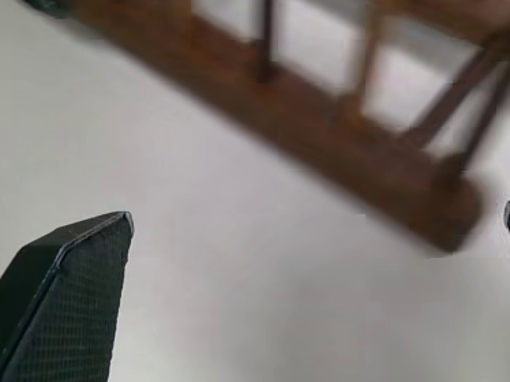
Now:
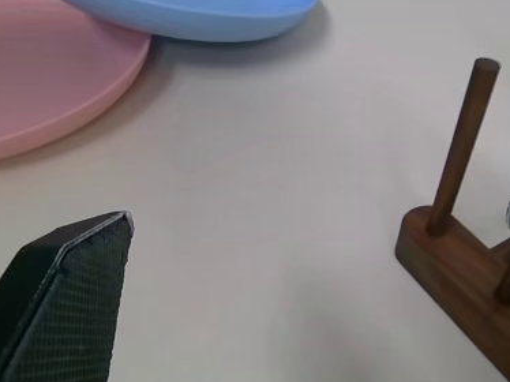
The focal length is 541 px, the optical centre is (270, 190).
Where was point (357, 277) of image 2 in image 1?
out of view
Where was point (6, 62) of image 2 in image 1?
out of view
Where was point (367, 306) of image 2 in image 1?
[220, 8]
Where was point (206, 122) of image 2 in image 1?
out of view
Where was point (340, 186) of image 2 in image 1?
out of view
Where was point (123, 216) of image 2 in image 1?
on the gripper
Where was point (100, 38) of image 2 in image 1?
out of view
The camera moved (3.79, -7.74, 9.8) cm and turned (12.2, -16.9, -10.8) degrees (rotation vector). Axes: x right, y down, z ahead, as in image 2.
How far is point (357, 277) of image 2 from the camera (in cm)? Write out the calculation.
Match in image 1: out of view, so can't triangulate
Depth by eye ≈ 22.2 cm
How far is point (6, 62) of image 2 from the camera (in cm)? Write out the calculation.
Match in image 1: out of view, so can't triangulate
Depth by eye ≈ 32.6 cm
